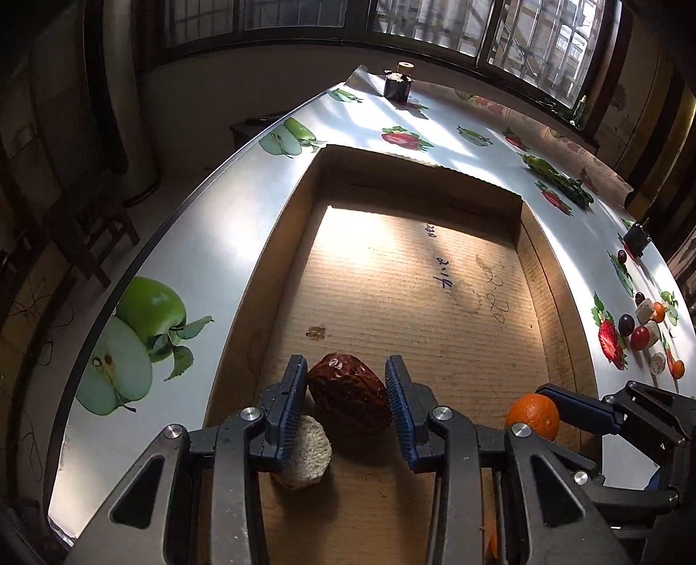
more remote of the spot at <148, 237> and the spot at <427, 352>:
The spot at <148, 237>.
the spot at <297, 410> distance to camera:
91mm.
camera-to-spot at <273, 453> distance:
65mm.
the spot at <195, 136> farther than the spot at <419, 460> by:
1183mm.
